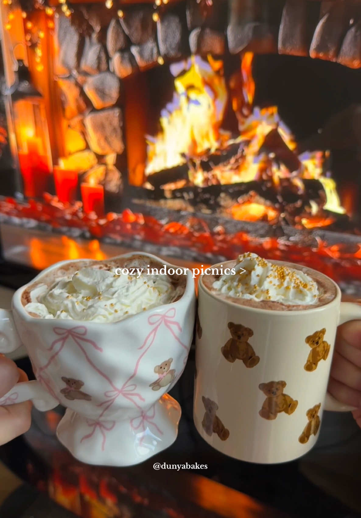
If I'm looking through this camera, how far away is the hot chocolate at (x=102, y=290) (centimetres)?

Approx. 31.4 centimetres.

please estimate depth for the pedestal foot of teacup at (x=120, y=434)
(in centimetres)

Approx. 33.1 centimetres.

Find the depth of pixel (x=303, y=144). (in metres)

Approx. 0.479 metres.

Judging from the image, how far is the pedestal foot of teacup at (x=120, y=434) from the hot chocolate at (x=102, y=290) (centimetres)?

Approx. 8.6 centimetres.

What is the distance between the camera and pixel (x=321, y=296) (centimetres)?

Approx. 31.3 centimetres.

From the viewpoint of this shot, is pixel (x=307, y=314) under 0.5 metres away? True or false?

True.

